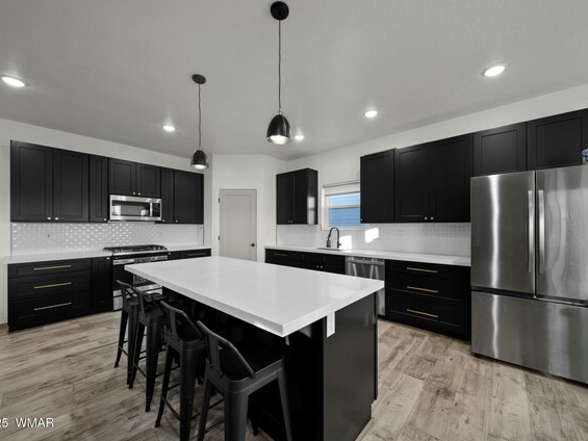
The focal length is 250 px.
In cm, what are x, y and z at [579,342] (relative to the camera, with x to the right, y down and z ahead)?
(239, 102, 199)

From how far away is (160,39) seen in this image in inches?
78.9

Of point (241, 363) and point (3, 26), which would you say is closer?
point (241, 363)

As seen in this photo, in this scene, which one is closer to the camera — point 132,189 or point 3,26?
point 3,26

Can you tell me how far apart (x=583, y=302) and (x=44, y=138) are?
6.77 meters

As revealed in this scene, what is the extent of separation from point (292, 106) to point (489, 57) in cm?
198

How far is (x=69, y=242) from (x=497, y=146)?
622cm

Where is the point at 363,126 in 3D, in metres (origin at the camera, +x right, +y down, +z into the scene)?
(1.05, -1.40, 3.67)

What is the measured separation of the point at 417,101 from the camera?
2913mm

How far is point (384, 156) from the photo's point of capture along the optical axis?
3.75m

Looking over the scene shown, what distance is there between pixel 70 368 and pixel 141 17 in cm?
309

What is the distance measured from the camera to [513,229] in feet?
7.46

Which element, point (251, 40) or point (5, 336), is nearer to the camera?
point (251, 40)

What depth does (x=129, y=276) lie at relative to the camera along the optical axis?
4121 millimetres

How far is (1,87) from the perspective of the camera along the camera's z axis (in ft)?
9.15

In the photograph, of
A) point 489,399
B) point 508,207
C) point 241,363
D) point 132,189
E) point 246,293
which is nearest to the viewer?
point 241,363

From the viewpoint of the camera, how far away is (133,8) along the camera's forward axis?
1731 millimetres

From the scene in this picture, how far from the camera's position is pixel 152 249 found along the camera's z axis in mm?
4599

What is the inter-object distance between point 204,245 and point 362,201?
3.33 m

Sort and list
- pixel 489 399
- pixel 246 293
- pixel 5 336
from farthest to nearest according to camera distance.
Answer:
pixel 5 336, pixel 489 399, pixel 246 293

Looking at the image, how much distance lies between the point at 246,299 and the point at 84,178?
4144 millimetres

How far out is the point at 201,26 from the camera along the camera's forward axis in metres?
1.87

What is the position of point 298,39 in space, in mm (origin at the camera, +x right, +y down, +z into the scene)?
(37, -1422, 1952)
